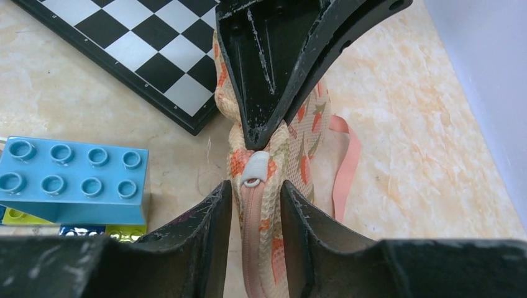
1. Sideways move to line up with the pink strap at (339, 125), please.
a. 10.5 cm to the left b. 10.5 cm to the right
b
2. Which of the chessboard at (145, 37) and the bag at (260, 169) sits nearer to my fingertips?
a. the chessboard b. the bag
b
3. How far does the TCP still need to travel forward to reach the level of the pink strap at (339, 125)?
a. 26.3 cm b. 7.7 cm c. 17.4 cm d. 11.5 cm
c
